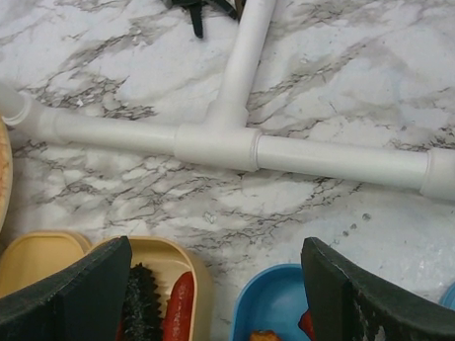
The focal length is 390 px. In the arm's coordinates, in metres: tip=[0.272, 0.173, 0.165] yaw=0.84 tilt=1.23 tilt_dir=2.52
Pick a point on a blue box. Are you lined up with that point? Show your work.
Blue box: at (270, 313)
Going straight down, the gripper lands at: (280, 287)
Error right in the picture: about -0.009 m
Error up in the picture: about -0.017 m
Picture right, in the arm's axes = (cos(yaw), sin(yaw)) = (cos(0.84), sin(0.84)) = (0.667, 0.745)
Picture up, in the arm's axes = (-sin(yaw), cos(yaw)) = (-0.745, 0.667)
Move = error right * picture right + error up * picture up = -0.009 * (0.667, 0.745) + (-0.017) * (-0.745, 0.667) = (0.007, -0.018) m
Target = tip + move = (0.272, 0.173) + (0.007, -0.018) = (0.279, 0.155) m
Length of the move = sqrt(0.007^2 + (-0.018)^2) = 0.019 m
Lined up (within 0.02 m)? 0.019 < 0.02, so yes
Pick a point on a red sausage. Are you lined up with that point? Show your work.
Red sausage: at (175, 338)
Going straight down, the gripper lands at: (280, 287)
Error right in the picture: about -0.071 m
Error up in the picture: about -0.033 m
Picture right, in the arm's axes = (cos(yaw), sin(yaw)) = (cos(0.84), sin(0.84)) = (0.667, 0.745)
Picture up, in the arm's axes = (-sin(yaw), cos(yaw)) = (-0.745, 0.667)
Move = error right * picture right + error up * picture up = -0.071 * (0.667, 0.745) + (-0.033) * (-0.745, 0.667) = (-0.023, -0.075) m
Target = tip + move = (0.272, 0.173) + (-0.023, -0.075) = (0.249, 0.098) m
Length of the move = sqrt((-0.023)^2 + (-0.075)^2) = 0.078 m
Lined up (within 0.02 m)? 0.078 >= 0.02, so no
